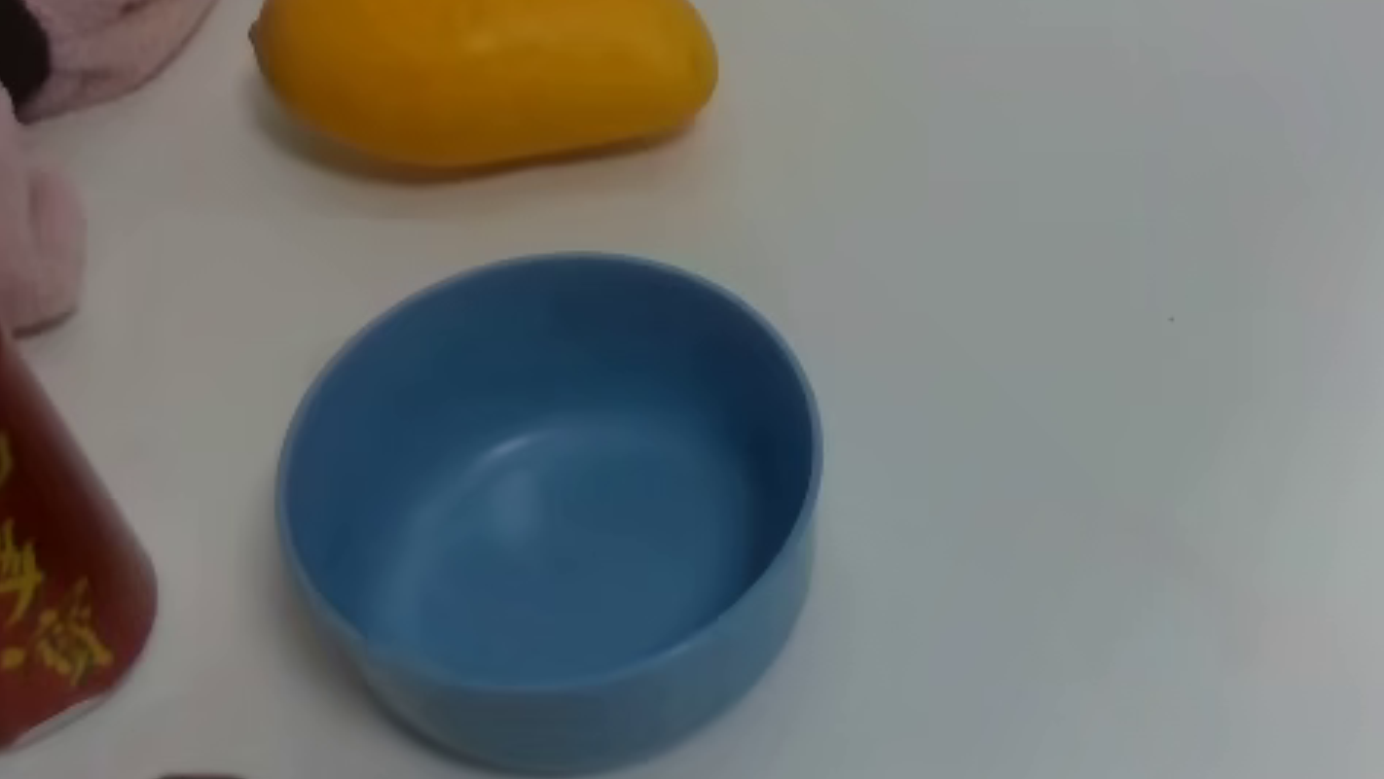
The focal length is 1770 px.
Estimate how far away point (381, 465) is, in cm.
41.4
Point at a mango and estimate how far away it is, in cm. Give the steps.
Location: (439, 51)
Endpoints: (255, 51), (713, 51)
Apparent span = 713 - 255 = 458 px
Real span ~ 12.0 cm
Depth = focal length * real span / apparent span = 1770 * 12.0 / 458 = 46.4 cm
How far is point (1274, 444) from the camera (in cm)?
45.3
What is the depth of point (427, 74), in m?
0.463
